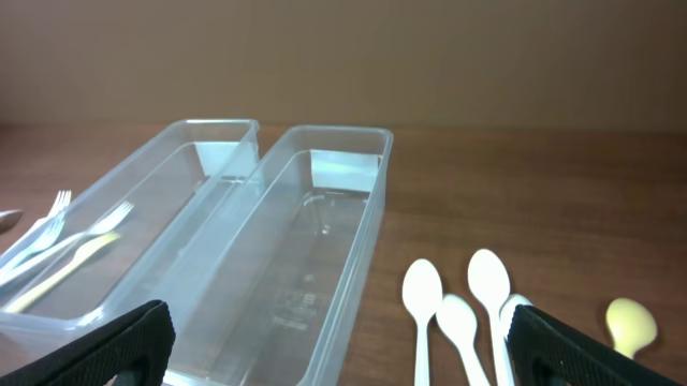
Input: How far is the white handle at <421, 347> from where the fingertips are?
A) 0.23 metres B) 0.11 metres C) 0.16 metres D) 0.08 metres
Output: A
